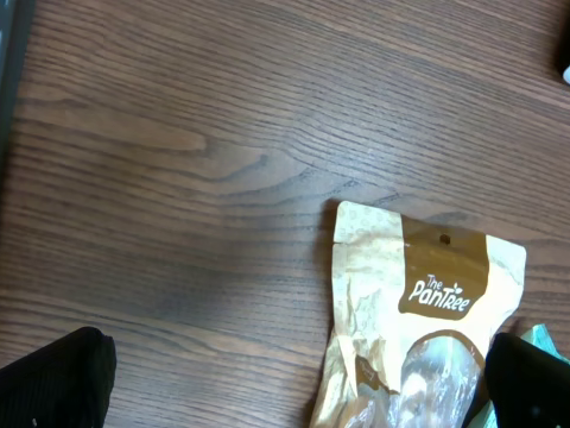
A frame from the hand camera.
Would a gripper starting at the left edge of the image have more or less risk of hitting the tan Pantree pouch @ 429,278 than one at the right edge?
Less.
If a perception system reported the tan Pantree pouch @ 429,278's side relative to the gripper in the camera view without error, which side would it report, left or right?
Right.
